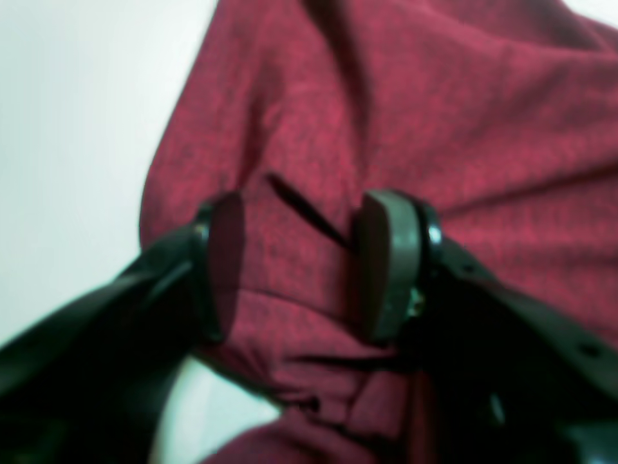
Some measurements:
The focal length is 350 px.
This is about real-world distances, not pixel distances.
What's the as-the-crow-flies distance from the point at (x=581, y=131) to the point at (x=333, y=305)? Reply in plain English.
=> ~10.9 cm
Distance between the point at (x=353, y=38) and the point at (x=505, y=203) please
Reply in plain English.
=> Around 8.2 cm.
Which of the two, the point at (x=391, y=441) or the point at (x=353, y=38), is further from the camera? Reply in plain English.
=> That would be the point at (x=353, y=38).
the point at (x=333, y=305) or the point at (x=140, y=23) nearer to camera
Reply in plain English.
=> The point at (x=333, y=305) is closer.
